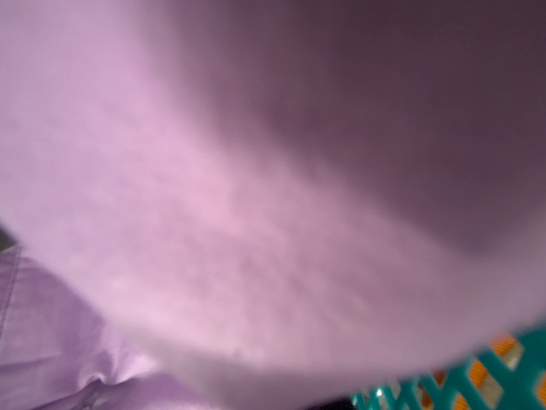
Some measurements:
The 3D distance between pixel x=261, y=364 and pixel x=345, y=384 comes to 4 centimeters.
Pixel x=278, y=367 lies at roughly 7 centimeters from the camera.
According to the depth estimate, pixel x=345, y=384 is 10 centimeters from the camera.
